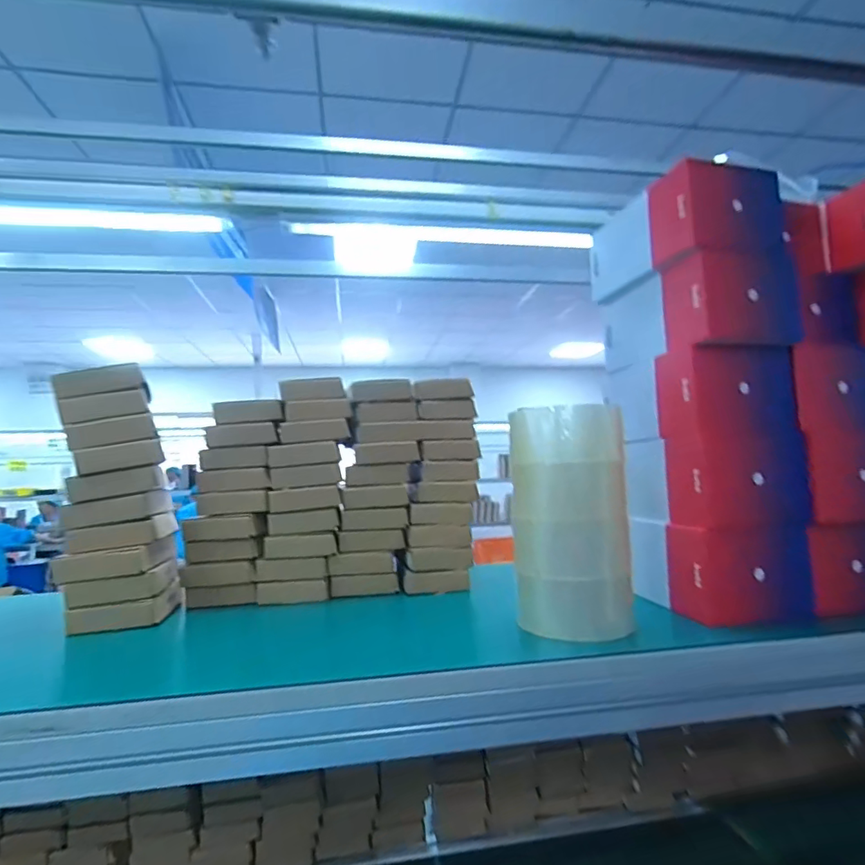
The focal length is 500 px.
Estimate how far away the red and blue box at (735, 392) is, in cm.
50.8
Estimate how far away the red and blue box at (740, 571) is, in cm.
48.5
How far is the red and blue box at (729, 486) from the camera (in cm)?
49.2
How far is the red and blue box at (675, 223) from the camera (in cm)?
58.3
